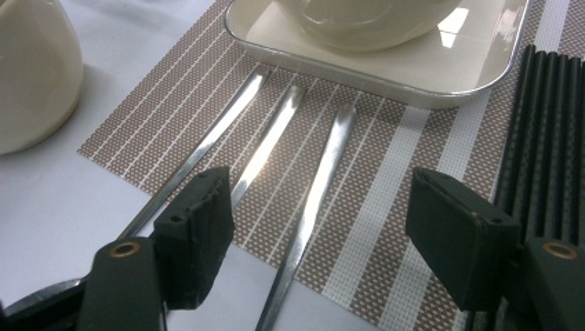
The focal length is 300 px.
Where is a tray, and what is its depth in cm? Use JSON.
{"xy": [433, 72], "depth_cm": 15.6}
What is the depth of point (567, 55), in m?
0.15
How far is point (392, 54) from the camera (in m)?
0.17
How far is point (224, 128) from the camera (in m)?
0.16
